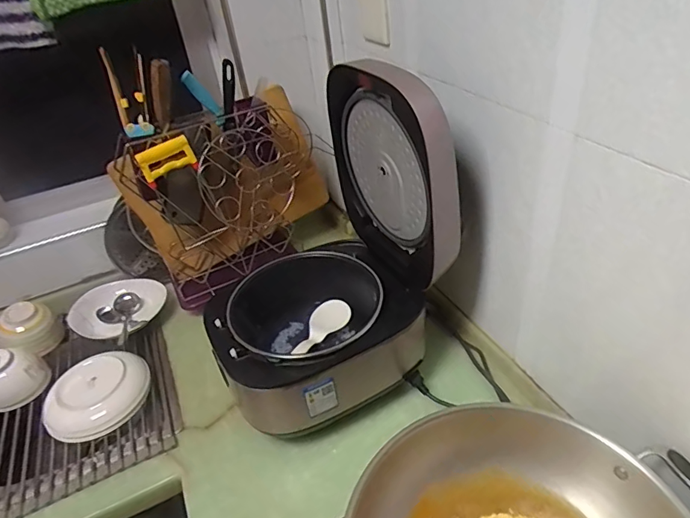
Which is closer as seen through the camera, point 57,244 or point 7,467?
point 7,467

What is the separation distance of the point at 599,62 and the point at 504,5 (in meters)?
0.139

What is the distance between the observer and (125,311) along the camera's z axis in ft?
3.361

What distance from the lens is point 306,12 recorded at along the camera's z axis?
1050 mm

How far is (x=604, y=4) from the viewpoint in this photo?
42.9 centimetres

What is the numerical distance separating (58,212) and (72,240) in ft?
0.336

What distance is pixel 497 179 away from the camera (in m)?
0.672

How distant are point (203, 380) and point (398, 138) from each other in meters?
0.556

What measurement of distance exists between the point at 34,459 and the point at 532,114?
916mm

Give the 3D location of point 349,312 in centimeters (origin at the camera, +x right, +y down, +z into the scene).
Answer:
(0.8, 9.4, 84.6)

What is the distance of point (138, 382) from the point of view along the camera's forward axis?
33.70 inches

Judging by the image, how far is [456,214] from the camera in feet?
2.084

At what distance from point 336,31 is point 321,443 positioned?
0.756m

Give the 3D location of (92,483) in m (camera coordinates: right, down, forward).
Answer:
(-0.388, 0.344, 0.739)

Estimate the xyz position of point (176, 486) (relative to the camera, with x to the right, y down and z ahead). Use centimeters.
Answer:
(-25.7, 34.7, 73.3)

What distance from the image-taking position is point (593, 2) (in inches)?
17.20

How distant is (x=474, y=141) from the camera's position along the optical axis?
2.193ft

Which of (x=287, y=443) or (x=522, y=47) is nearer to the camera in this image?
(x=522, y=47)

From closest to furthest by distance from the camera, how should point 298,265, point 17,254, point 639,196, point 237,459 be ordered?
point 639,196
point 237,459
point 298,265
point 17,254

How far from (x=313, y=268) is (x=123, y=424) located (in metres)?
0.423

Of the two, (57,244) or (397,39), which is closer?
(397,39)

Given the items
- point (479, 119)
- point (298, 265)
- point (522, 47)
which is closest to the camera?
point (522, 47)

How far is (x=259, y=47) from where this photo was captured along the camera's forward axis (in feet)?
3.404
